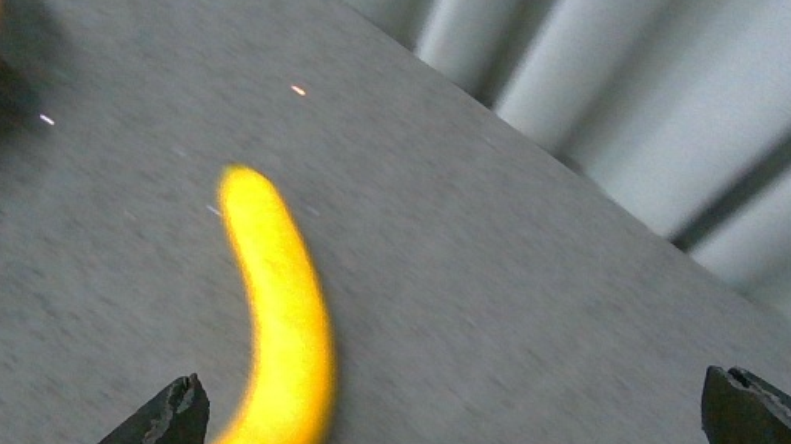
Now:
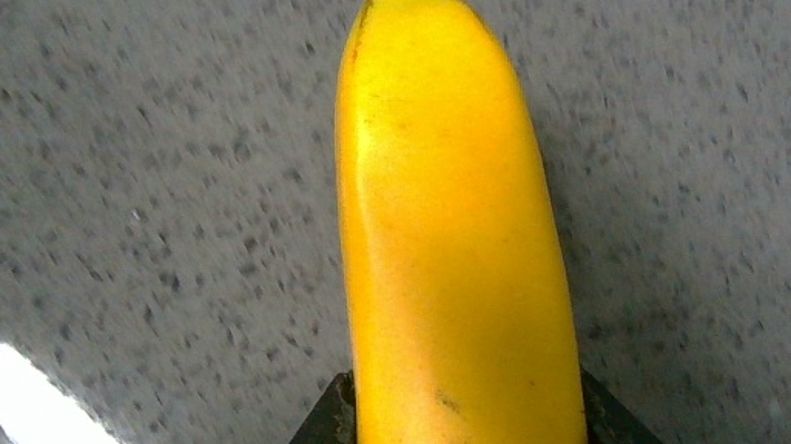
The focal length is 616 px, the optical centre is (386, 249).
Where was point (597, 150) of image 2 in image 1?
[307, 213]
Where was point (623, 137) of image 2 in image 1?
[318, 210]
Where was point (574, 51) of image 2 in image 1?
[303, 181]
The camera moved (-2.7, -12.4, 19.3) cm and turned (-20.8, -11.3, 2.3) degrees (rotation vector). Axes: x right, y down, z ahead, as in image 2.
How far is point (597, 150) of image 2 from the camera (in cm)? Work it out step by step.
In image 1: (307, 213)
Lens distortion: small
Corrected for the turn = (307, 213) rotated by (20.8, 11.3, -2.3) degrees = (422, -26)
Disparity in y = -26 - 150 = -176 px
Pixels from centre = -26 - 249 = -275 px
Depth = (focal length * move down - pixels from centre * move ahead) / disparity = (616 * (-12.4) - (-275) * 19.3) / (-176) = (-7638.4 - (-5307.5)) / (-176) = -2330.9 / (-176) = 13.2 cm
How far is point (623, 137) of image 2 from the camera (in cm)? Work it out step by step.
In image 1: (318, 210)
Lens distortion: small
Corrected for the turn = (318, 210) rotated by (20.8, 11.3, -2.3) degrees = (434, -30)
Disparity in x = 434 - 623 = -189 px
Pixels from centre = 434 - 386 = 48 px
Depth = (focal length * move right - pixels from centre * move ahead) / disparity = (616 * (-2.7) - 48 * 19.3) / (-189) = (-1663.2 - 926.4) / (-189) = -2589.6 / (-189) = 13.7 cm
